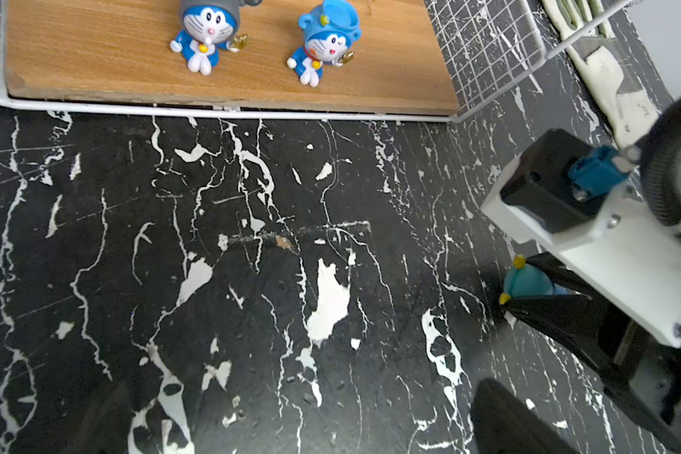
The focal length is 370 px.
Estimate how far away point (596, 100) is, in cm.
42.4
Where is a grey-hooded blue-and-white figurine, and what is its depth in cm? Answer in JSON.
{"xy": [211, 6], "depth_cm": 16.8}
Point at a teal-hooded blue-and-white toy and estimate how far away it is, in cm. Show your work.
Pixel: (330, 29)
Opposite edges: (289, 66), (357, 12)
Size in the image = sqrt((357 - 289)^2 + (66 - 12)^2) = 87 px
True size ≈ 4.8 cm
Distance from the camera = focal length * true size / size in the image = 370 * 4.8 / 87 = 20.4 cm
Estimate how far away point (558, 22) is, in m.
0.44
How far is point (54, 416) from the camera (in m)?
0.14
